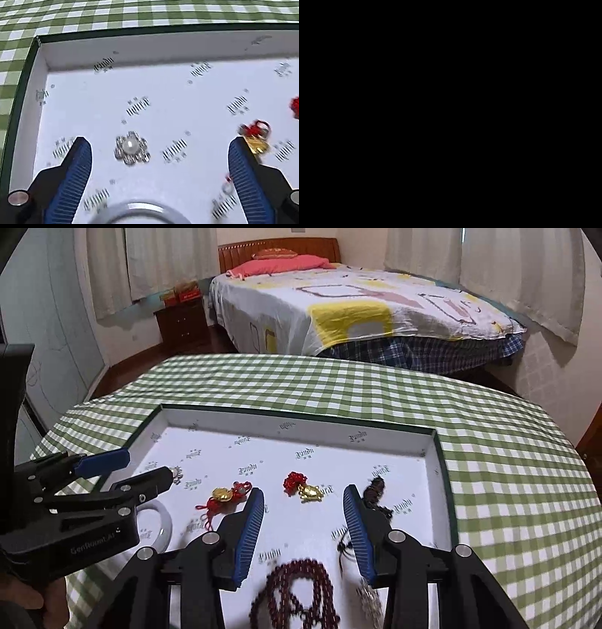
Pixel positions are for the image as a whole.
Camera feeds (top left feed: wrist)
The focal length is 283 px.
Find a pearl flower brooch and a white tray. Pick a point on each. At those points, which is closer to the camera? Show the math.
Pearl flower brooch: at (131, 148), depth ≈ 17.7 cm
White tray: at (206, 48), depth ≈ 22.1 cm
Compare the depths: 17.7 < 22.1
Closer to the camera: pearl flower brooch
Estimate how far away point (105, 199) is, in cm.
15.5
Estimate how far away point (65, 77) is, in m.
0.214
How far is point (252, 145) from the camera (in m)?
0.176
